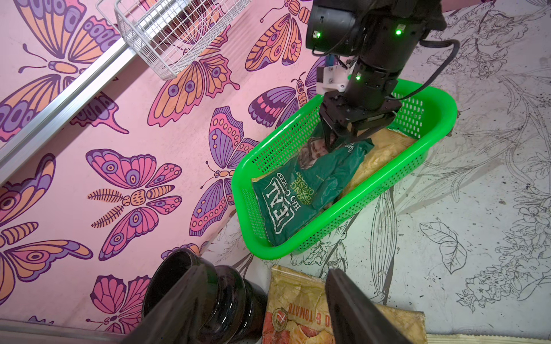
### Which way is the dark green bag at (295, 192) from the fingertips, left or right, and how far?
Right 2 inches

### Compute the depth of the dark green bag in camera coordinates.
14 inches

